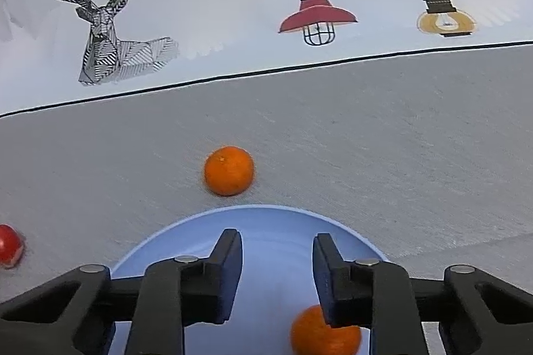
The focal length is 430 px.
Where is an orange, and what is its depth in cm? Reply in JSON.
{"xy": [229, 167], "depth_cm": 30.8}
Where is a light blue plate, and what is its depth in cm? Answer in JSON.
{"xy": [276, 289], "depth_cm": 25.2}
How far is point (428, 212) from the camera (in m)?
0.277
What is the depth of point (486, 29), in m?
0.404
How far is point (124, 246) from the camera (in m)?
0.297
